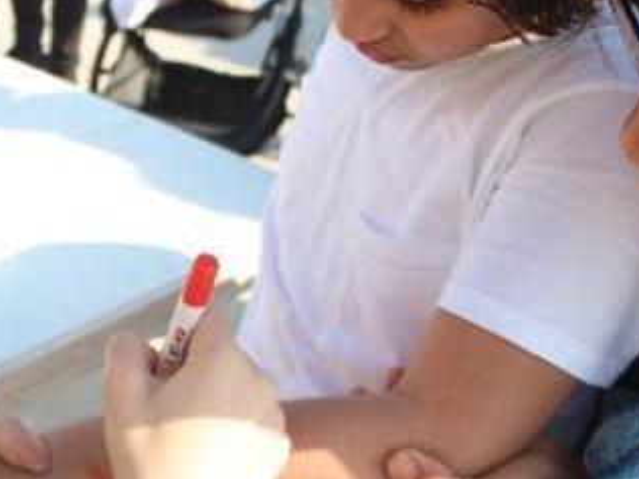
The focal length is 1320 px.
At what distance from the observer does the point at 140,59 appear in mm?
3109

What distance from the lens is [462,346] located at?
91 cm

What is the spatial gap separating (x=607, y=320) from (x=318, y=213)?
288mm

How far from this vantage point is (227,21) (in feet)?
9.77

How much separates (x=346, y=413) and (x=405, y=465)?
57mm

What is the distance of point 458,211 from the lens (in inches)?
39.2

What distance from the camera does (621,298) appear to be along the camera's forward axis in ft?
2.97

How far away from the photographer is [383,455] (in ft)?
3.01

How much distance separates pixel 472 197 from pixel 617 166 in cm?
11

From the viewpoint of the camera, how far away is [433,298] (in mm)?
1023

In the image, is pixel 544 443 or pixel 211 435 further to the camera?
pixel 544 443

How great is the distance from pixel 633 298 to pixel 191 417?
31 cm

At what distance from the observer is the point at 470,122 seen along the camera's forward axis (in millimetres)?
979

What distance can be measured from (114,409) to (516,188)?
311 millimetres

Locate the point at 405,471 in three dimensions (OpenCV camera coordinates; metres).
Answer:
(0.06, 0.16, 0.90)

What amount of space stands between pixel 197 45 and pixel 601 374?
140 inches

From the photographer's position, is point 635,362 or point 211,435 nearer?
point 211,435

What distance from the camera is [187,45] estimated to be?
4316 millimetres

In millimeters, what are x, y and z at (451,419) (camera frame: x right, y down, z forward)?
(88, 122, 915)

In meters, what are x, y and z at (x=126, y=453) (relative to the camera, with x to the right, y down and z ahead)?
(-0.12, 0.13, 0.82)
